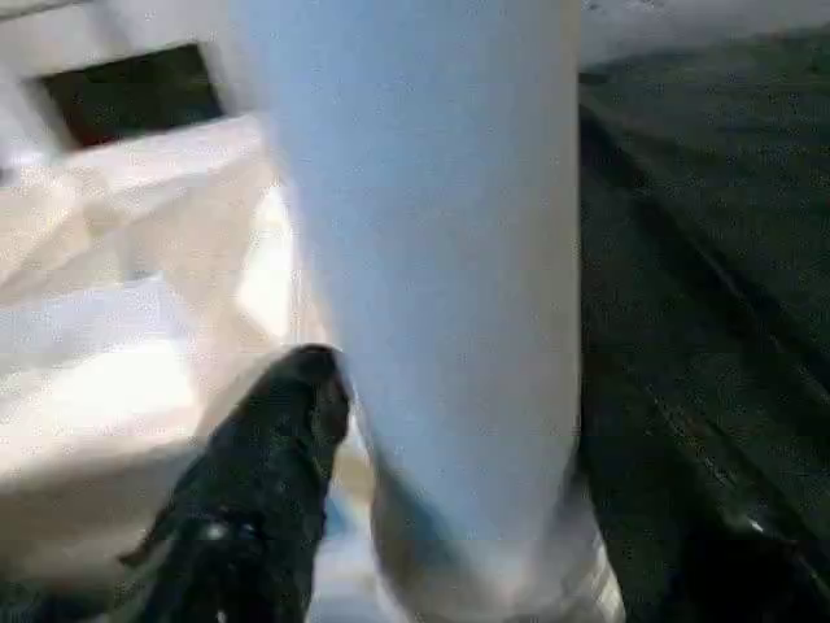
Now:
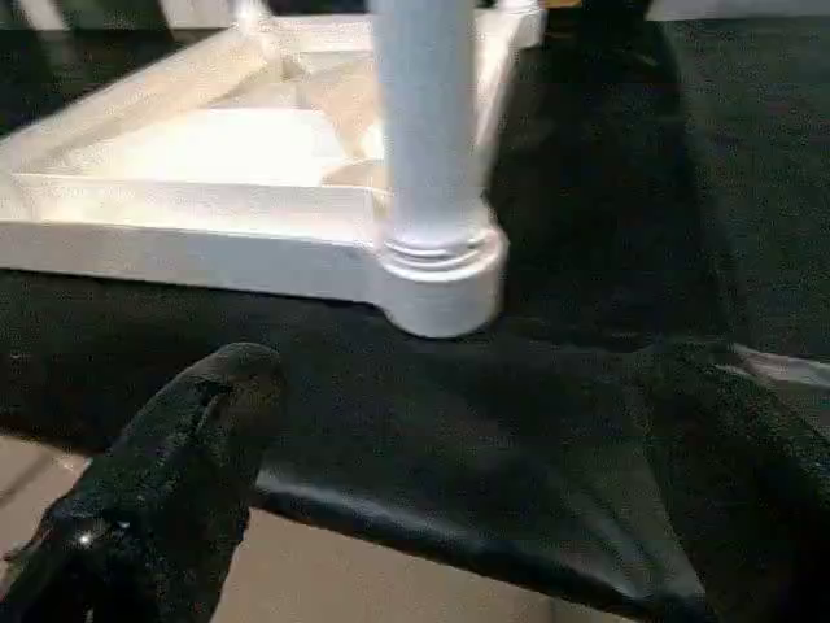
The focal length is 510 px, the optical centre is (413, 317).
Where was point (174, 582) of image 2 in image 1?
on the gripper
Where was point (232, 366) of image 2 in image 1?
on the gripper
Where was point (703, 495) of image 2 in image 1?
on the gripper
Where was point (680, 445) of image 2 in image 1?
on the gripper
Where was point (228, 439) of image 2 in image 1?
on the gripper
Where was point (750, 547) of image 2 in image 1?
on the gripper
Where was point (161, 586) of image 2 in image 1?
on the gripper
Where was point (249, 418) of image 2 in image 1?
on the gripper
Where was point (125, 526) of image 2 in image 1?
on the gripper
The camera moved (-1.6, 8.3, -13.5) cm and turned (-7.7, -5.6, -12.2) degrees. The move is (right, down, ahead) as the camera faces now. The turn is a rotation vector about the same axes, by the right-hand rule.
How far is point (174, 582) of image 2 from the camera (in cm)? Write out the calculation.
Same point in image 1: it moves with the camera, so can't triangulate
Depth by eye: about 6.3 cm
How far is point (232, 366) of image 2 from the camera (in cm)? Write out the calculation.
Same point in image 1: it moves with the camera, so can't triangulate
Depth by eye: about 8.2 cm
